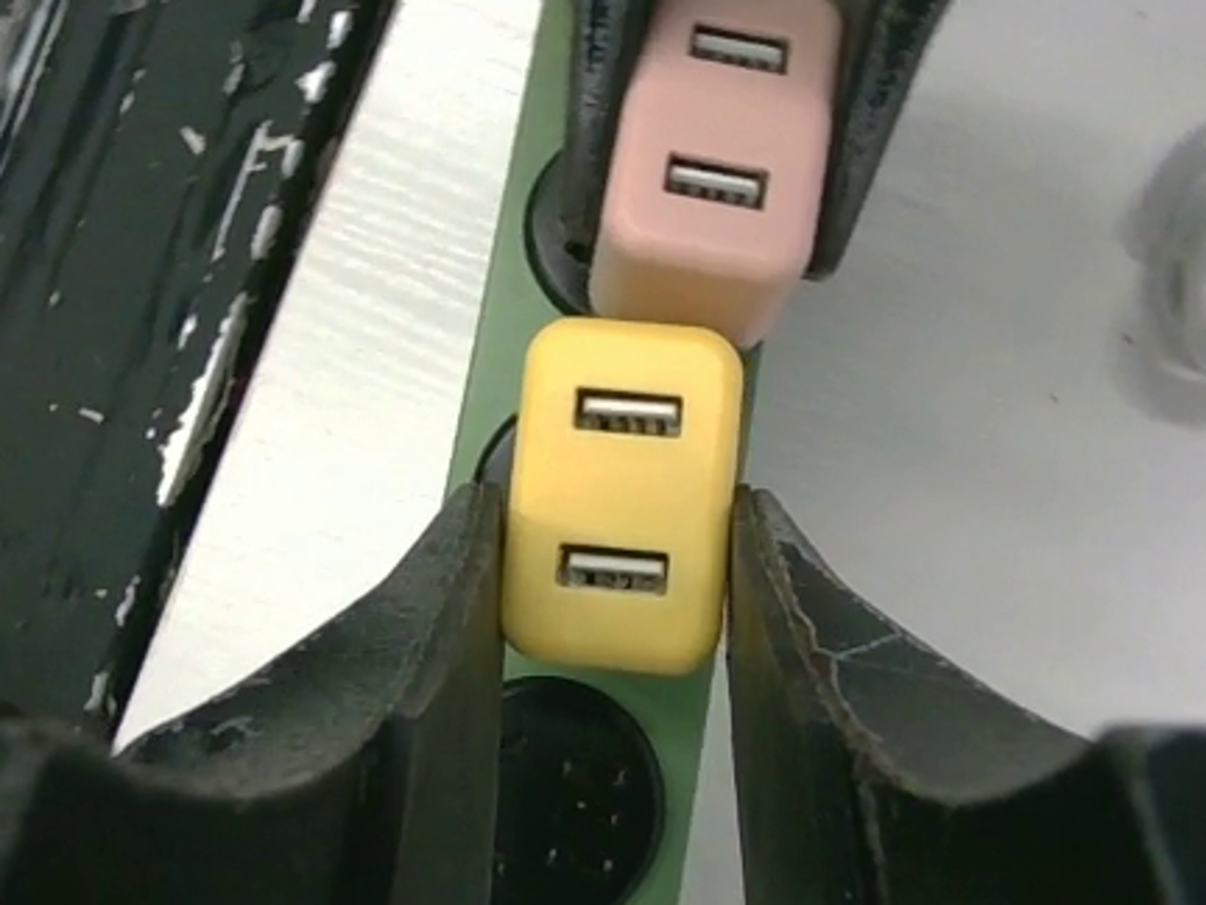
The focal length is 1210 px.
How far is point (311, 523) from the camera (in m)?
0.256
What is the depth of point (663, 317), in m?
0.153
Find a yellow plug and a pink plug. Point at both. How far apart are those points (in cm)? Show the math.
Yellow plug: pixel (623, 498), depth ≈ 13.4 cm
Pink plug: pixel (707, 160), depth ≈ 14.6 cm
Gap in the image plane ≈ 4.1 cm
Depth gap = 14.6 − 13.4 = 1.2 cm
Straight-line distance = √(gap in the image plane² + depth gap²) = √(4.1² + 1.2²) = 4.3 cm
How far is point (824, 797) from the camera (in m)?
0.066
